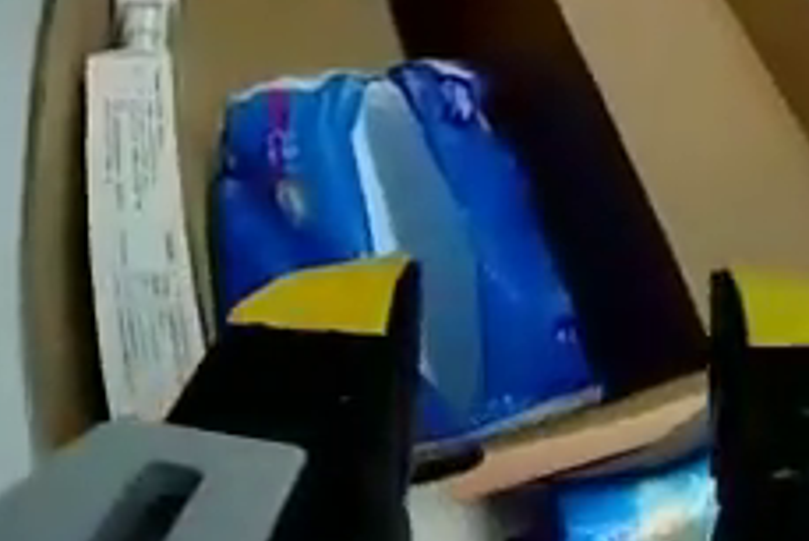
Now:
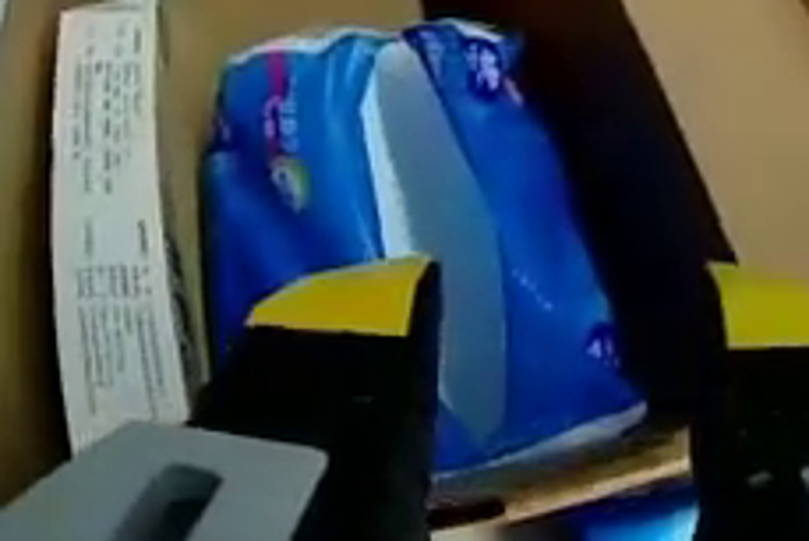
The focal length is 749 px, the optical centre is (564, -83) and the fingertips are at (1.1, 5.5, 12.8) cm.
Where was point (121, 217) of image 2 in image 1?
[151, 231]
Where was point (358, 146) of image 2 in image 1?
[351, 169]
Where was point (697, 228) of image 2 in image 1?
[647, 235]
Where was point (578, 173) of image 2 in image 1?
[542, 189]
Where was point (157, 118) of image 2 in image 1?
[177, 148]
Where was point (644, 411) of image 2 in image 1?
[602, 391]
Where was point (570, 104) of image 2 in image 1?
[533, 131]
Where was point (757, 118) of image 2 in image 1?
[704, 140]
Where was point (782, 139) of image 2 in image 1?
[728, 158]
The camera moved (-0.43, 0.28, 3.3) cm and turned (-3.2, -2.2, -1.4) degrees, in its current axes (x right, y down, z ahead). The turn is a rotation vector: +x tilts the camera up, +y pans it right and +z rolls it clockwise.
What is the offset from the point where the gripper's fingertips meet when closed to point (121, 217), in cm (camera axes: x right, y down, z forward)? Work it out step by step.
In image 1: (151, 231)
Lens distortion: noticeable, but triangulation still works here
With the camera's turn undone = (151, 231) rotated by (3.2, 2.2, 1.4) degrees = (189, 168)
Disparity in x = 189 - 121 = 68 px
Pixels from centre = 189 - 564 = -375 px
Depth = (focal length * move right - pixels from centre * move ahead) / disparity = (749 * (-0.43) - (-375) * 3.3) / 68 = (-322.07 - (-1237.5)) / 68 = 915.43 / 68 = 13.5 cm
Right of the camera: about -9.8 cm
Down from the camera: about 6.6 cm
Offset = (right, down, depth) - fingertips = (-9.8, 6.6, 13.5) - (1.1, 5.5, 12.8) = (-10.9, 1.1, 0.7) cm
Is that point where the fingertips would close? no
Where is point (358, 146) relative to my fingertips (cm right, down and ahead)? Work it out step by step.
In image 1: (351, 169)
Lens distortion: too large to triangulate
Depth by eye: about 18.0 cm
Right of the camera: about -5.3 cm
Down from the camera: about 5.9 cm
Offset = (right, down, depth) - fingertips = (-5.3, 5.9, 18.0) - (1.1, 5.5, 12.8) = (-6.4, 0.4, 5.2) cm
Is that point where the fingertips would close? no
